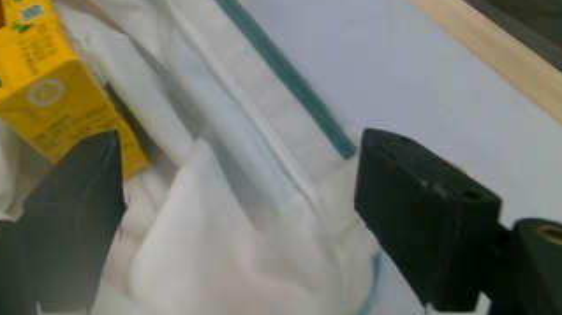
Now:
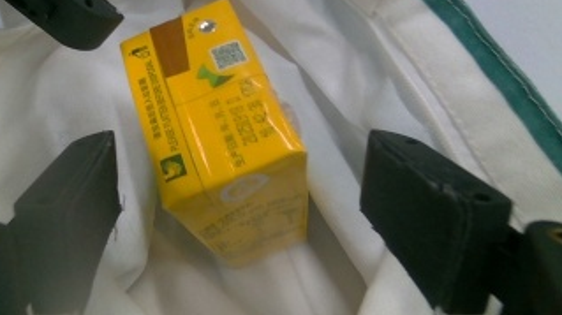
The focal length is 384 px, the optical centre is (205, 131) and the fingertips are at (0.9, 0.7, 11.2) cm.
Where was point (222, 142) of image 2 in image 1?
[25, 63]
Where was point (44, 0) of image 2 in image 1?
out of view
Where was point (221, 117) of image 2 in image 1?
[24, 49]
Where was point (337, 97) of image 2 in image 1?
[156, 53]
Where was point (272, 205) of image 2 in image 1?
[88, 117]
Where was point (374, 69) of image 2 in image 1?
[169, 25]
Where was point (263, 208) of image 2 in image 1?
[82, 121]
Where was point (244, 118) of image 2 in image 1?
[38, 47]
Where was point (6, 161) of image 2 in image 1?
out of view
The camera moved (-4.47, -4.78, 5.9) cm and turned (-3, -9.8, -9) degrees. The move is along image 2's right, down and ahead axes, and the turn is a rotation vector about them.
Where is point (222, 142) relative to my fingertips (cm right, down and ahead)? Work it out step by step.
Same point in image 1: (25, 63)
Lens distortion: small
With the camera's turn undone = (25, 63) rotated by (3, 9.8, 9) degrees = (111, 26)
Shift in y = 26 - 142 = -116 px
Pixels from centre = 26 - 131 = -105 px
Depth = (focal length * move down - pixels from centre * move ahead) / shift = (384 * (-4.78) - (-105) * 5.9) / (-116) = (-1835.52 - (-619.5)) / (-116) = -1216.02 / (-116) = 10.5 cm
Right of the camera = (x - centre x) * depth / focal length = (222 - 205) * 10.5 / 384 = 0.5 cm
Down from the camera = (y - centre y) * depth / focal length = (142 - 131) * 10.5 / 384 = 0.3 cm
Offset = (right, down, depth) - fingertips = (0.5, 0.3, 10.5) - (0.9, 0.7, 11.2) = (-0.4, -0.4, -0.7) cm
Between the fingers? yes
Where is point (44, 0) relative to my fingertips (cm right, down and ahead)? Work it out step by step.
Same point in image 1: out of view, so can't triangulate
Depth ≈ 11.9 cm
Right of the camera = (x - centre x) * depth / focal length = (44 - 205) * 11.9 / 384 = -5.0 cm
Down from the camera = (y - centre y) * depth / focal length = (0 - 131) * 11.9 / 384 = -4.1 cm
Offset = (right, down, depth) - fingertips = (-5.0, -4.1, 11.9) - (0.9, 0.7, 11.2) = (-5.9, -4.8, 0.7) cm
Between the fingers? no
